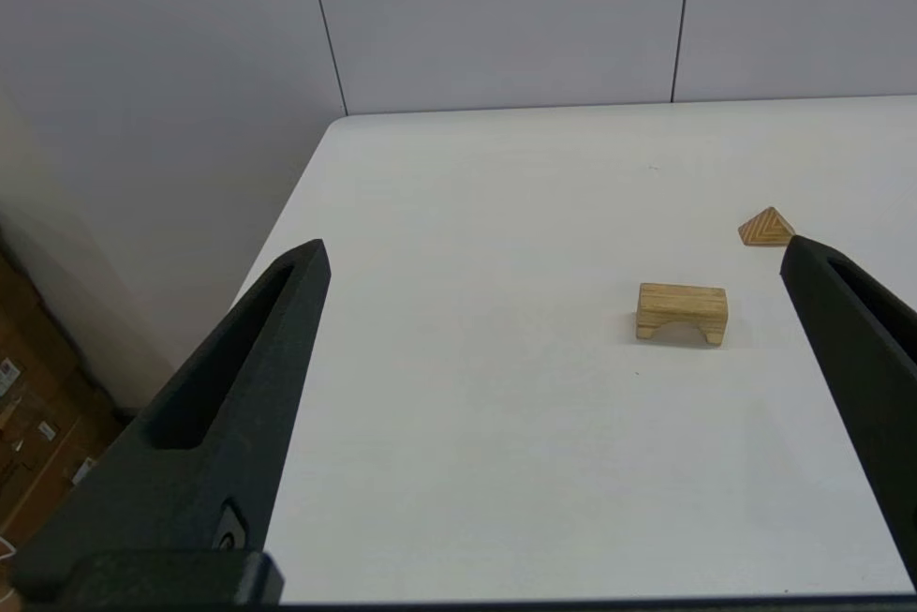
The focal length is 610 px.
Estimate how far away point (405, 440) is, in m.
0.380
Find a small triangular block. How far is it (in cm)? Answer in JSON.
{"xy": [765, 227], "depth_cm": 50.9}
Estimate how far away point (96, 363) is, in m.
1.197
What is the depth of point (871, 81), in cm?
69.8
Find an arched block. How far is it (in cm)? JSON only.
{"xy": [682, 311], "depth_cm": 41.4}
